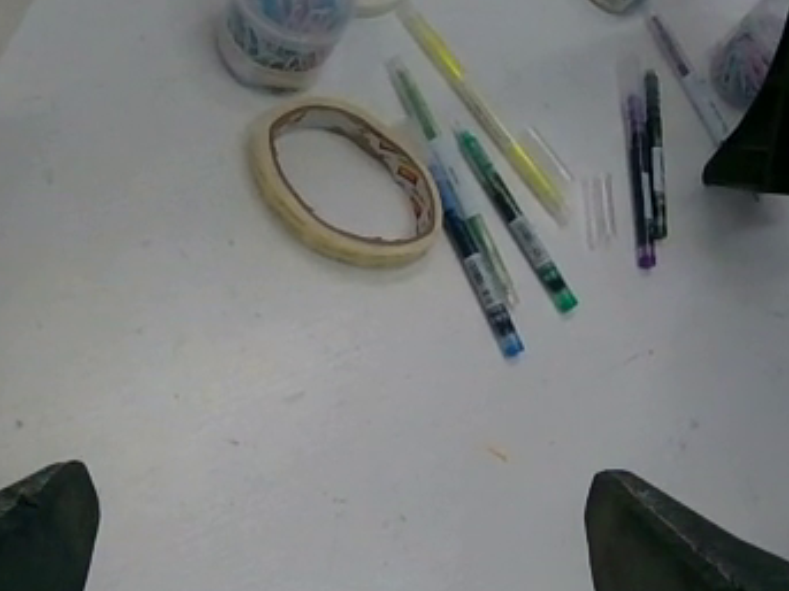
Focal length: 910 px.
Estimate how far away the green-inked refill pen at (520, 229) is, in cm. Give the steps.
True span ≈ 12.0 cm
Endpoints: (458, 127), (570, 310)
Span in pixels = √((570 − 458)² + (310 − 127)²) = 215 px
Depth = focal length × true span / span in pixels = 910 × 12.0 / 215 = 50.8 cm
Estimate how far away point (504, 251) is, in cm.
50.1
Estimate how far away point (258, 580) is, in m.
0.409
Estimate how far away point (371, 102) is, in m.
0.494
